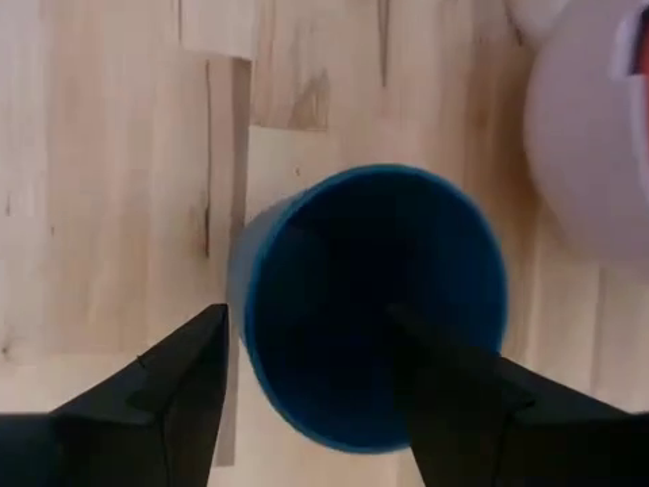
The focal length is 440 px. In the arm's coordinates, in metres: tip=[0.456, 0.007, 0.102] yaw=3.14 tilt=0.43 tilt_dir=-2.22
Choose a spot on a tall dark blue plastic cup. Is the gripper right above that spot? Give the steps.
Tall dark blue plastic cup: pixel (376, 242)
Where the gripper would land: (232, 286)
Error right in the image: about 0.050 m
Error up in the image: about 0.020 m
Image right, in the arm's axes = (cos(yaw), sin(yaw)) = (cos(3.14), sin(3.14)) = (-1.000, 0.002)
Image up, in the arm's axes = (-sin(yaw), cos(yaw)) = (-0.002, -1.000)
Move = error right * image right + error up * image up = 0.050 * (-1.000, 0.002) + 0.020 * (-0.002, -1.000) = (-0.050, -0.020) m
New position = tip + move = (0.456, 0.007) + (-0.050, -0.020) = (0.406, -0.013) m
Distance to move = sqrt((-0.050)^2 + (-0.020)^2) = 0.054 m
Lined up (within 0.02 m)? 0.054 >= 0.02, so no
